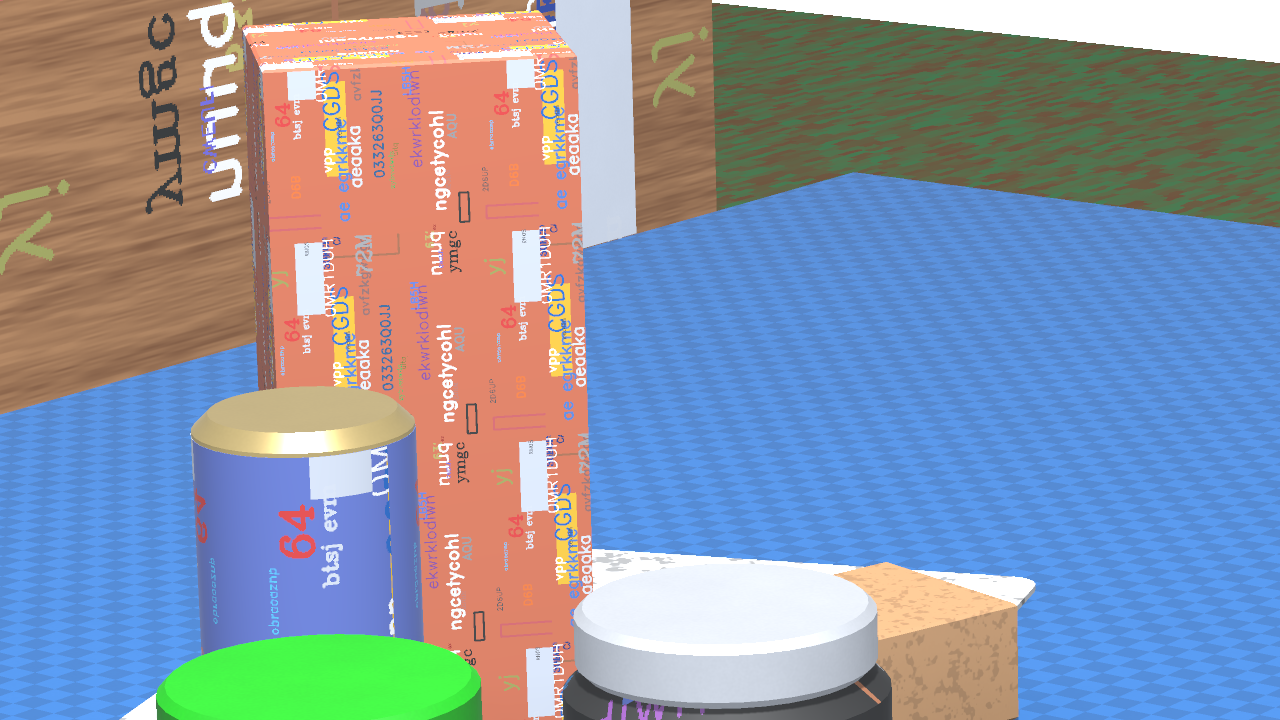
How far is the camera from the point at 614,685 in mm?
1124

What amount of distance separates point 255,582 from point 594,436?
534 mm

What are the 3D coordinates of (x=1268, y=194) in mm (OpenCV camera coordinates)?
(695, -183, 5522)

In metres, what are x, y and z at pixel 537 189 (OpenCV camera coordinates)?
(-0.026, -0.043, 1.263)

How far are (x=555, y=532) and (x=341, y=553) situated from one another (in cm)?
13.2

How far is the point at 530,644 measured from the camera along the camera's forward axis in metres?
1.291

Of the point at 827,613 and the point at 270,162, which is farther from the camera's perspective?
the point at 270,162

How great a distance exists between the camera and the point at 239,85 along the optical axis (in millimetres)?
1940

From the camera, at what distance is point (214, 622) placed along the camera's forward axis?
1.175m

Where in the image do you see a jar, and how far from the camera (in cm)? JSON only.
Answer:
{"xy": [727, 647], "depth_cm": 111.1}

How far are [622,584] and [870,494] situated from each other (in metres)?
0.456

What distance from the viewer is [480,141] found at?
125.8 centimetres

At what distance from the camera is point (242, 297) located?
1956 millimetres

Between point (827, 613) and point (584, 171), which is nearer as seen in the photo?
point (827, 613)

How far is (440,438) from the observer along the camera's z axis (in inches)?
50.17

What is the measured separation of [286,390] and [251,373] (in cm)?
59.9

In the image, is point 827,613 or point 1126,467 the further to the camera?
point 1126,467

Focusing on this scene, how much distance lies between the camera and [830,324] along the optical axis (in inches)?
72.60
